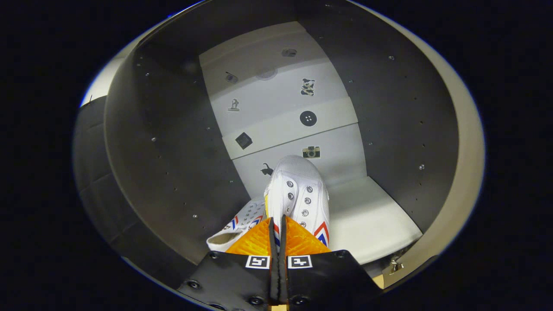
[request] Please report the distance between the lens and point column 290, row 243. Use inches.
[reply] 3.6 inches.
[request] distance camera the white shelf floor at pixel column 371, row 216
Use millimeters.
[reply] 192 millimeters.
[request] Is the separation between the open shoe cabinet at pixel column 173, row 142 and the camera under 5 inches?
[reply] No.
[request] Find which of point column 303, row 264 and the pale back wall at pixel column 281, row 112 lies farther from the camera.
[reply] The pale back wall at pixel column 281, row 112.
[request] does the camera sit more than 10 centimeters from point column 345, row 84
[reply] Yes.
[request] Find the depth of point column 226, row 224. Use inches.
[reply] 9.7 inches.
